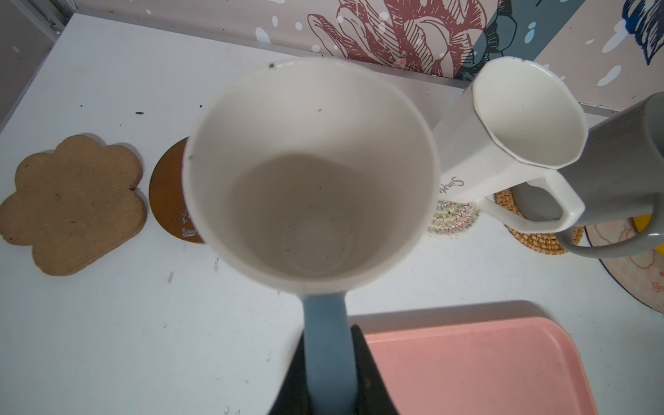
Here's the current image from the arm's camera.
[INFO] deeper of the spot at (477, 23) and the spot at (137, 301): the spot at (477, 23)
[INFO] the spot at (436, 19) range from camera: 11.2 in
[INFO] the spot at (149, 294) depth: 8.2 in
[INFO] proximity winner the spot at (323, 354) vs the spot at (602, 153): the spot at (323, 354)
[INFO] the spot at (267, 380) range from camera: 7.8 in
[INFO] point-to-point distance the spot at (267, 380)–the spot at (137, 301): 5.2 in
